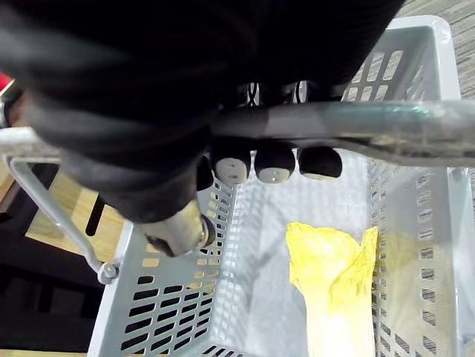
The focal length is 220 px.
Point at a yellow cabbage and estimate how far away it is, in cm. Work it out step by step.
Location: (335, 277)
Edges: (298, 289), (370, 291)
Span in the image = √((370 − 298)² + (291 − 289)²) = 72 px
Real span ≈ 7.6 cm
Depth = focal length × real span / span in the image = 220 × 7.6 / 72 = 23.2 cm
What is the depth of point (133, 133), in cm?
5.0
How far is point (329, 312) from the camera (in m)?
0.242
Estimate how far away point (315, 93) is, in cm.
8.3
